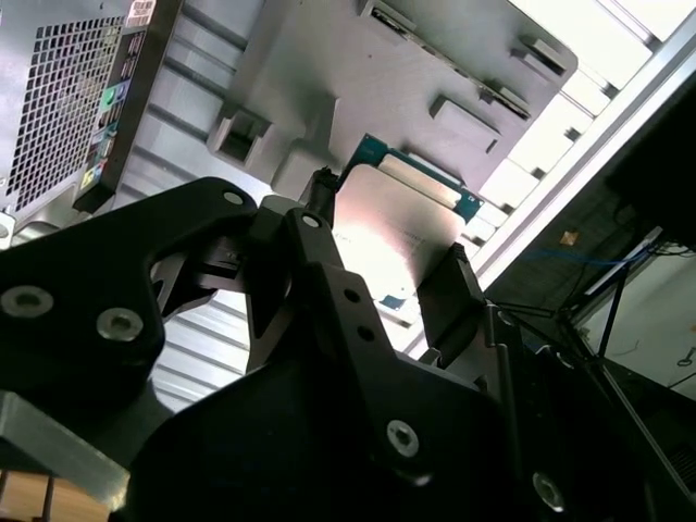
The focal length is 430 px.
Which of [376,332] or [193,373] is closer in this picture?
[376,332]

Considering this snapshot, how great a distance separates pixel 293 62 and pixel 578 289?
139.8cm

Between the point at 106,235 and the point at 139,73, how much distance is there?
0.928 ft

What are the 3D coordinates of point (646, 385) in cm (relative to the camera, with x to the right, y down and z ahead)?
(110.7, 46.9, 157.3)

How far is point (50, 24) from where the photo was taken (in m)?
0.189

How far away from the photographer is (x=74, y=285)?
67 millimetres

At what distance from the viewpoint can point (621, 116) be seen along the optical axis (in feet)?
1.122

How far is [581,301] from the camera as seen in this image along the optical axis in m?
1.328

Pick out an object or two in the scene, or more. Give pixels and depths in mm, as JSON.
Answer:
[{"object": "tray", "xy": [359, 76], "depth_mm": 319}, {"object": "cpu", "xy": [402, 212], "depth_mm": 146}]

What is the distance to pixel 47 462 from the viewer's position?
6.0 cm

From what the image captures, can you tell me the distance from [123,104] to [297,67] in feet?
0.439

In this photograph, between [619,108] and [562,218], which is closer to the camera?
[619,108]

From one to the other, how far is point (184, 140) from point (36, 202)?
0.407 feet

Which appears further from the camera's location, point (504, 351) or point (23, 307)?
point (504, 351)

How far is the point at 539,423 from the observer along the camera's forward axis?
8.0 centimetres

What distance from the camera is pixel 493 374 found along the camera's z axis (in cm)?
9.5

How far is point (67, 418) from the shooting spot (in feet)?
0.190

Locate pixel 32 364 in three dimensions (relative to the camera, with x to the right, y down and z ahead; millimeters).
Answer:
(-41, 14, 55)
